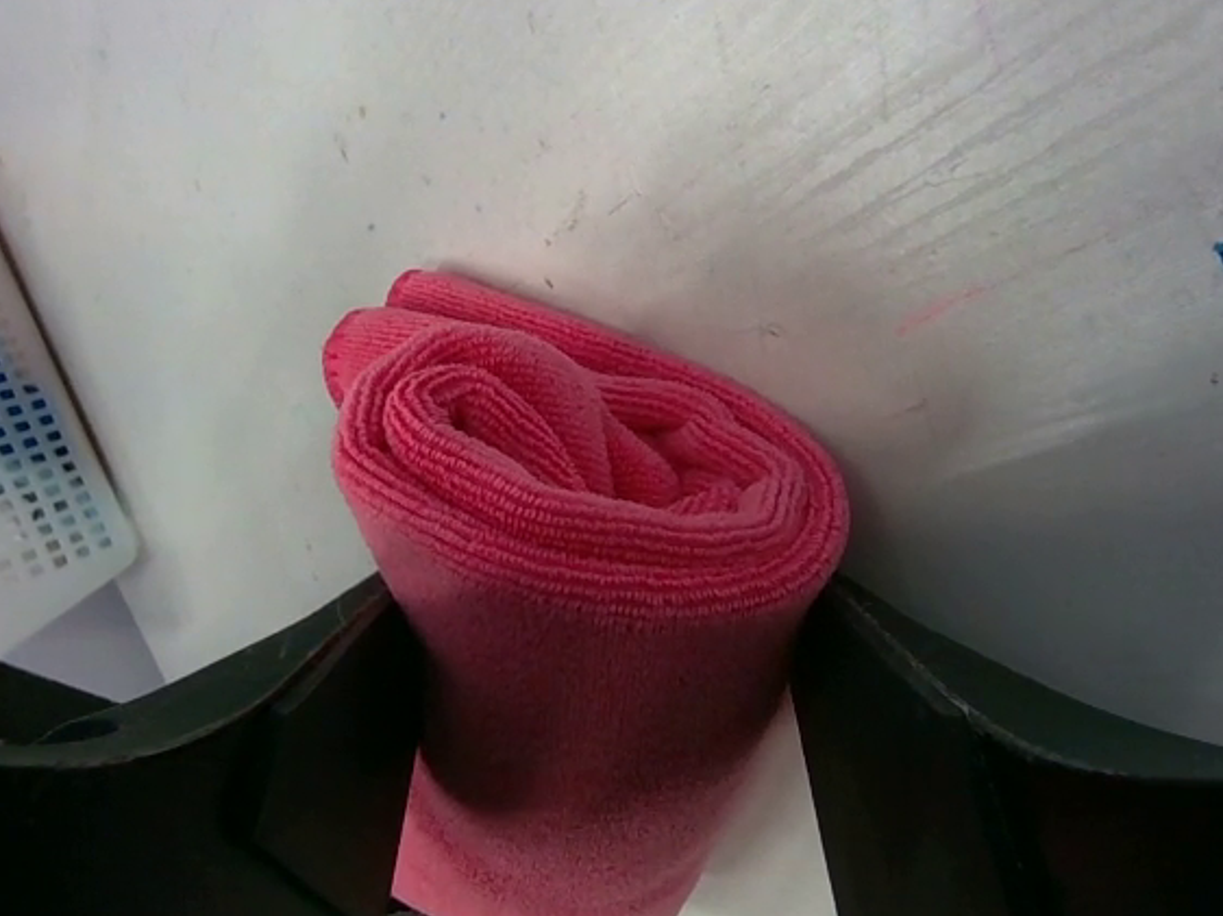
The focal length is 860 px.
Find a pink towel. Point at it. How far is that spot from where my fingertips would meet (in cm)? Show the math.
Where the fingertips would meet: pixel (610, 576), depth ≈ 14.9 cm
Pink towel: pixel (603, 534), depth ≈ 10.8 cm
Ahead = object depth - fingertip depth = 10.8 - 14.9 = -4.1 cm
Right of the fingertips ≈ 0.0 cm
Down from the fingertips ≈ -1.0 cm
Total distance = √(ahead² + right² + down²) = √((-4.1)² + 0.0² + (-1.0)²) = 4.2 cm
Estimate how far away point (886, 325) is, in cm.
12.0
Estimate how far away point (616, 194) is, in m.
0.148
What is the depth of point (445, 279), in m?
0.181
